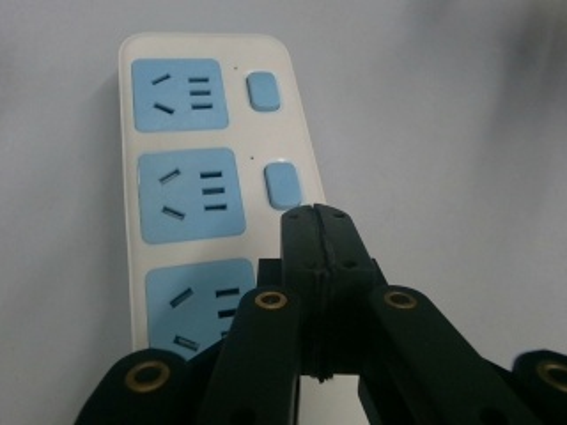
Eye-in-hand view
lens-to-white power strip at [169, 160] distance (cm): 13.7
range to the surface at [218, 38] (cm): 16.3
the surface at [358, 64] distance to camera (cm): 21.3
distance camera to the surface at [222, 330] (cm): 12.0
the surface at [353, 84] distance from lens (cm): 20.7
